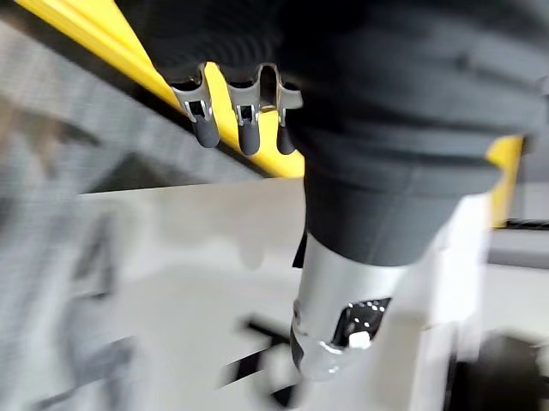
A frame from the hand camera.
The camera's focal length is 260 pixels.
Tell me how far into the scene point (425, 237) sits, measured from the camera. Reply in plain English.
6.5 cm from the camera.
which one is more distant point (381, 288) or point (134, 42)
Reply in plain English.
I think point (134, 42).
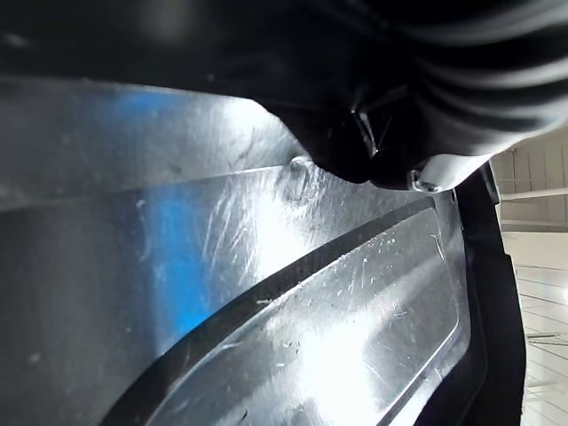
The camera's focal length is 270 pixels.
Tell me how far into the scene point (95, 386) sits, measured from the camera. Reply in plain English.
10.7 cm from the camera.
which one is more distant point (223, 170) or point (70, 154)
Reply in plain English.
I think point (223, 170).
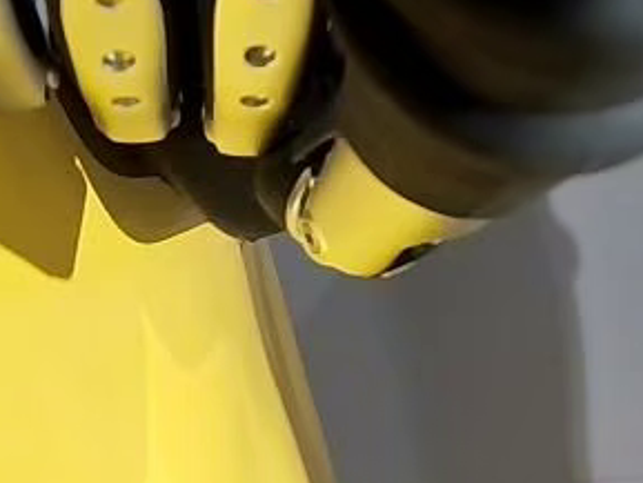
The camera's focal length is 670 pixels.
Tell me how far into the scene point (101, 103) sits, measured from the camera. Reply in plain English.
9.6 cm from the camera.
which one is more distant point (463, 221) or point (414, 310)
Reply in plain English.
I think point (414, 310).
